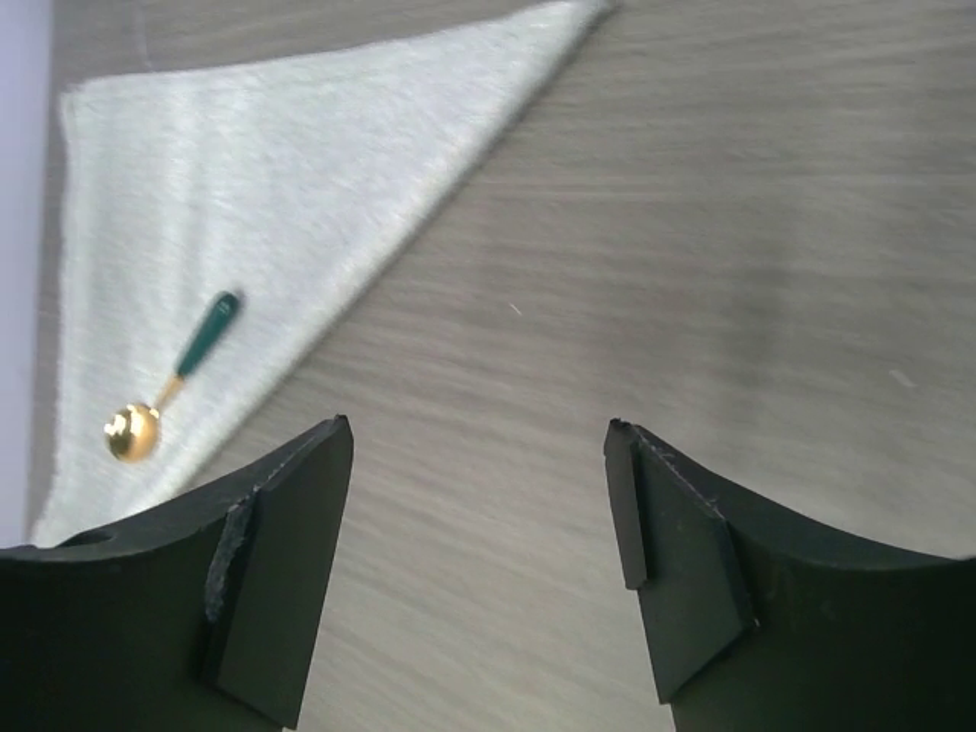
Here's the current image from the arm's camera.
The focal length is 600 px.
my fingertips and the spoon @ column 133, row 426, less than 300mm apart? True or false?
false
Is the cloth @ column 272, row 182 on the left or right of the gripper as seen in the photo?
left
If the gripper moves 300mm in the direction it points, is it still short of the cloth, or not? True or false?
false
